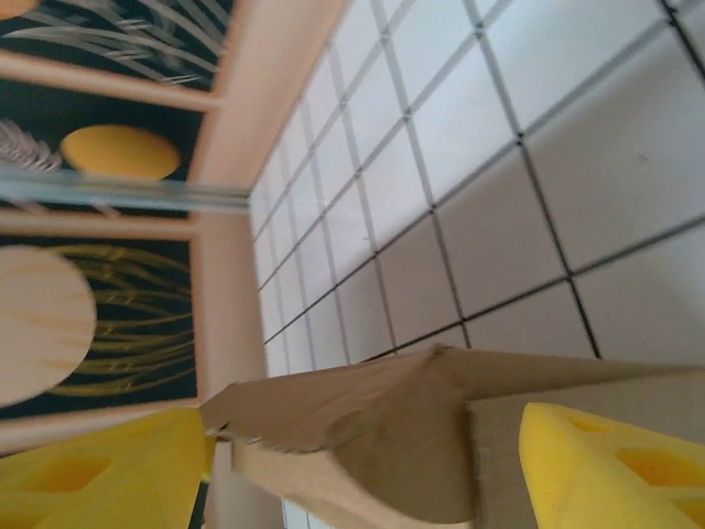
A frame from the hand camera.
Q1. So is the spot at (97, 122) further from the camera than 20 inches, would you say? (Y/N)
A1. Y

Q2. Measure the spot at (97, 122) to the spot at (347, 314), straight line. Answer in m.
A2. 0.51 meters

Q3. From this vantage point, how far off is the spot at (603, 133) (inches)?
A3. 10 inches

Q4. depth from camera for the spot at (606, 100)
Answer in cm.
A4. 24 centimeters

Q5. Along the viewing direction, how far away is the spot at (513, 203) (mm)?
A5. 300 millimeters

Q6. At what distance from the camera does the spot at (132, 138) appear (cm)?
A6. 72 centimeters

